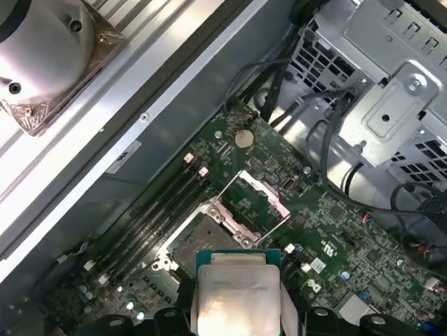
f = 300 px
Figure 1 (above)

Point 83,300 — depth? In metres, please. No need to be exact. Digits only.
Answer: 0.31
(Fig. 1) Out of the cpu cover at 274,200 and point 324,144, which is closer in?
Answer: point 324,144
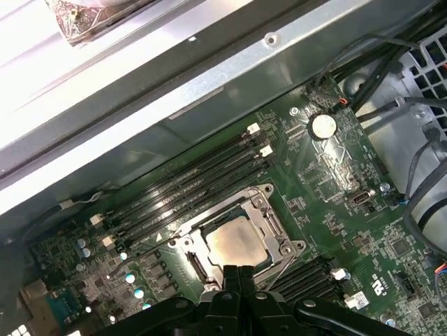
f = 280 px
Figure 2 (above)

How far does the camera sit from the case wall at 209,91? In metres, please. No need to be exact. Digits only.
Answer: 0.09
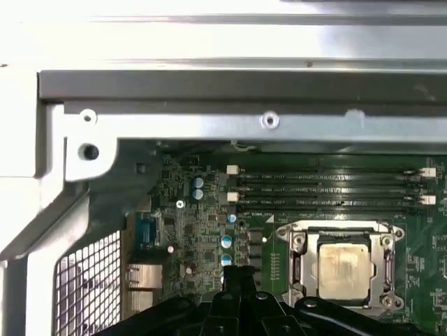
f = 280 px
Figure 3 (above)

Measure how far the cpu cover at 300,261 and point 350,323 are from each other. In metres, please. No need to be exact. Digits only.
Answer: 0.12
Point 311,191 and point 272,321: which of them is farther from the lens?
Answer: point 311,191
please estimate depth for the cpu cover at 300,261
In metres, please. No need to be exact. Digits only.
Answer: 0.22
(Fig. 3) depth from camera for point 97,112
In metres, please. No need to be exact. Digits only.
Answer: 0.08
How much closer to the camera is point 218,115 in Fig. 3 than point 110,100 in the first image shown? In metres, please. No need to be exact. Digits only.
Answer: 0.28
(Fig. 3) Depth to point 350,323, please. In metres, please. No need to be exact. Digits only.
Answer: 0.10
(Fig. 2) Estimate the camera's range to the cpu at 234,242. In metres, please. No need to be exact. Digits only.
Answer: 0.23
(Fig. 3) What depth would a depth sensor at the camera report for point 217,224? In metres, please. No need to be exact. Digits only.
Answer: 0.22
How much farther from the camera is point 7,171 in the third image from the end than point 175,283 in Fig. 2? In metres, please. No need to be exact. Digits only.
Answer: 0.11
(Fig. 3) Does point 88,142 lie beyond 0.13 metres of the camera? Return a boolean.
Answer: false
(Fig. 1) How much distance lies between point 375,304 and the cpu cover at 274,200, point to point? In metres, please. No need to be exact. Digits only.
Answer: 0.15
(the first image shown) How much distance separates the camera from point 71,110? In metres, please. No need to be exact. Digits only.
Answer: 0.35
